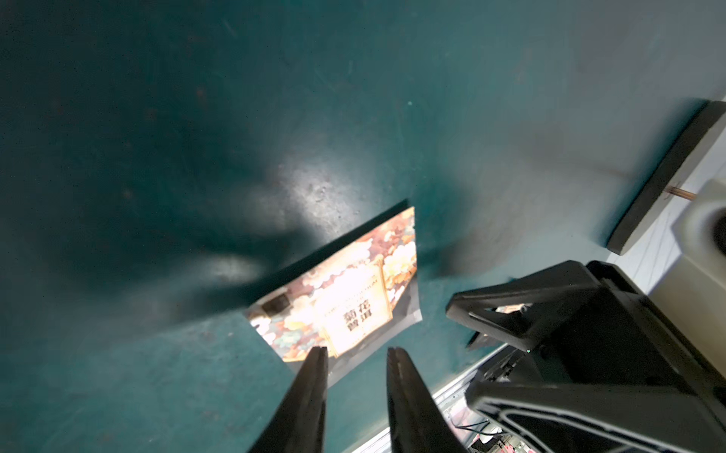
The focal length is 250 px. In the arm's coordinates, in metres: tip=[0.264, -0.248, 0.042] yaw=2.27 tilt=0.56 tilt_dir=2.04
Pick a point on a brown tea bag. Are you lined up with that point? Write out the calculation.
Brown tea bag: pixel (345, 298)
Spot straight below the gripper: (324, 302)
Offset right in the picture: about 0.010 m
Offset up in the picture: about -0.005 m
Picture right, in the arm's axes = (cos(yaw), sin(yaw)) = (cos(2.27), sin(2.27)) = (-0.644, 0.765)
Picture up, in the arm's axes = (-sin(yaw), cos(yaw)) = (-0.765, -0.644)
Move = offset right * picture right + offset up * picture up = 0.010 * (-0.644, 0.765) + (-0.005) * (-0.765, -0.644) = (-0.003, 0.011) m
Goal = tip + move = (0.264, -0.248) + (-0.003, 0.011) = (0.261, -0.237) m
Length of the move = sqrt((-0.003)^2 + 0.011^2) = 0.011 m
Lined up (within 0.02 m)? 0.011 < 0.02, so yes
